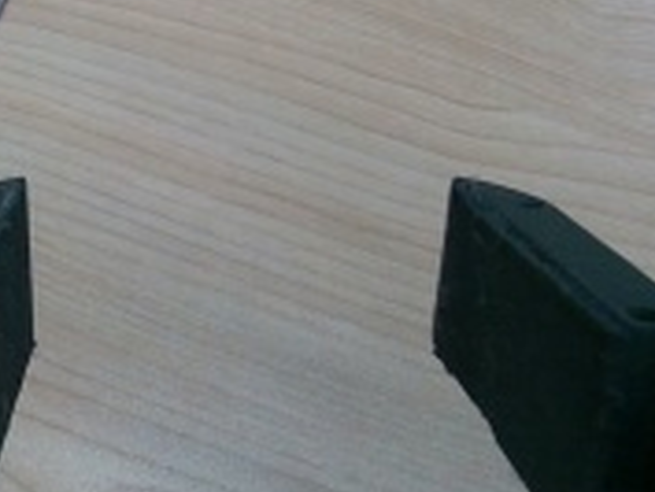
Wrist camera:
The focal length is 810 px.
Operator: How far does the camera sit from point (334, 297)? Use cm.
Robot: It's about 18.5 cm away.
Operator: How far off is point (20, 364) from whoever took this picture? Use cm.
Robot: Its depth is about 9.3 cm.
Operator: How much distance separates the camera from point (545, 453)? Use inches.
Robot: Maybe 3.5 in.
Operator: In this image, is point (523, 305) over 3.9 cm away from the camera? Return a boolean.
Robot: True
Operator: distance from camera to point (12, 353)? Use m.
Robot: 0.089 m or so.
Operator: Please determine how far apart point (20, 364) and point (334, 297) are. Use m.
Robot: Approximately 0.099 m.
